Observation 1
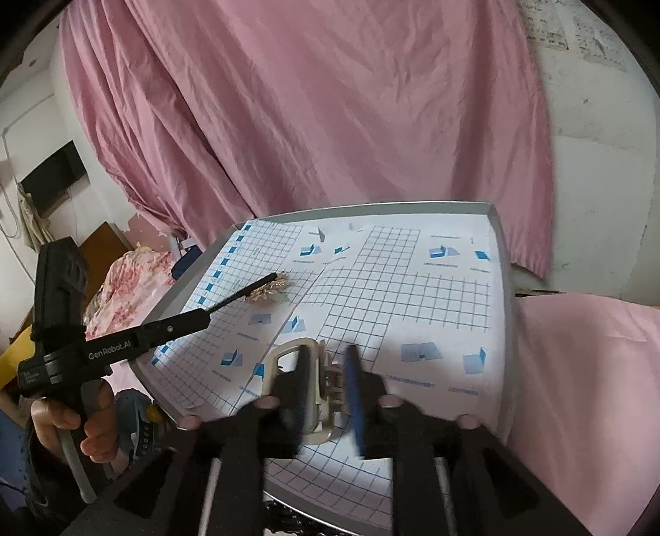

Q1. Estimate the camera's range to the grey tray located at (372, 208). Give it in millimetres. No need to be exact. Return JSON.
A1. {"estimate_mm": 261}

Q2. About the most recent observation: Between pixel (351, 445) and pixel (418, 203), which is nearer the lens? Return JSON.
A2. {"estimate": "pixel (351, 445)"}

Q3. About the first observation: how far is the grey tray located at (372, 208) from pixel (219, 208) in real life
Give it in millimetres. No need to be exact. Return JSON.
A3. {"estimate_mm": 638}

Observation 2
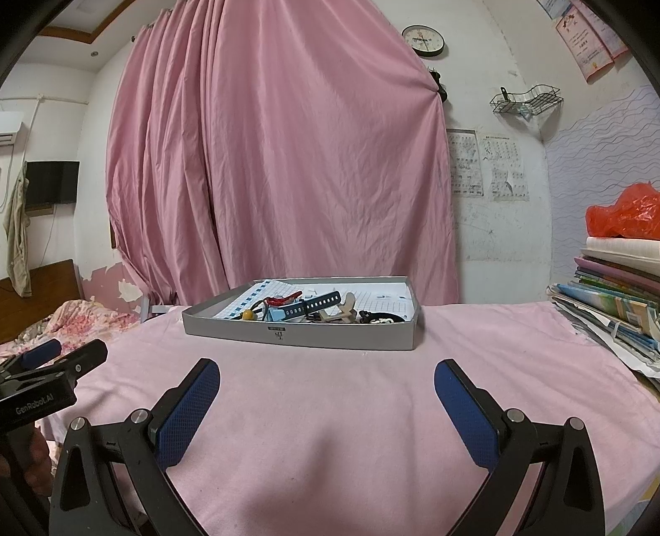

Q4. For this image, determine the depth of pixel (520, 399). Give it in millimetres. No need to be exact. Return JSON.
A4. {"estimate_mm": 150}

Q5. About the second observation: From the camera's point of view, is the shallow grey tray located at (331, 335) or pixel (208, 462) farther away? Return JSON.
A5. {"estimate": "shallow grey tray located at (331, 335)"}

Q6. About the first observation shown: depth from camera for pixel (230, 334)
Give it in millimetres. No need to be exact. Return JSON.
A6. {"estimate_mm": 226}

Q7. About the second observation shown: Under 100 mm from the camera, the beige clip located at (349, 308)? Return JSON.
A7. {"estimate": false}

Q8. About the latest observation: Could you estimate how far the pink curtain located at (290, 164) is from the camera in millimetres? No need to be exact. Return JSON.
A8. {"estimate_mm": 932}

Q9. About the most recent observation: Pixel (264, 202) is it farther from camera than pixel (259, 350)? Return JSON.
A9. {"estimate": true}

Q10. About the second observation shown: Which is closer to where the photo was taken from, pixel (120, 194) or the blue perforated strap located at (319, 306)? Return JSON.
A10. {"estimate": "blue perforated strap located at (319, 306)"}

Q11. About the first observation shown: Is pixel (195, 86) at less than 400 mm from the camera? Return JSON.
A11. {"estimate": false}

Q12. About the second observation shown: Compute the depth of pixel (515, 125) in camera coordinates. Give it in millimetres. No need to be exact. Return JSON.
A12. {"estimate_mm": 750}

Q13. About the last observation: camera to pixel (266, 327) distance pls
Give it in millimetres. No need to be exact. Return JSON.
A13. {"estimate_mm": 304}

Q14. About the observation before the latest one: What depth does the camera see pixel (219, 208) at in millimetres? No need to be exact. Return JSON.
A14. {"estimate_mm": 746}

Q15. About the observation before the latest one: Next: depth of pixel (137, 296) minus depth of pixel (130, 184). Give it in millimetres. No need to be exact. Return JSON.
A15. {"estimate_mm": 176}

